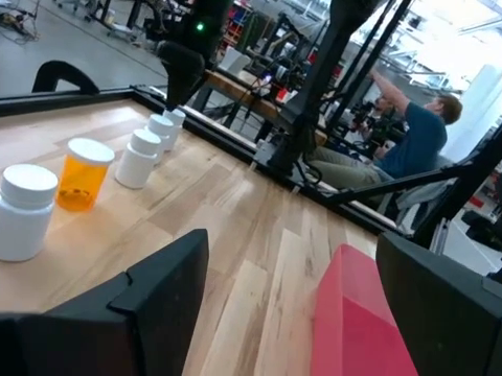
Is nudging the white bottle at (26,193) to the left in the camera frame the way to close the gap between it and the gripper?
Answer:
No
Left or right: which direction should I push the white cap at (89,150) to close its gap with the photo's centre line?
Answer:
Right
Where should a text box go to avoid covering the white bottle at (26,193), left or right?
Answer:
Right
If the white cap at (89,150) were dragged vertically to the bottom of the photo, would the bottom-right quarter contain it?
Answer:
No
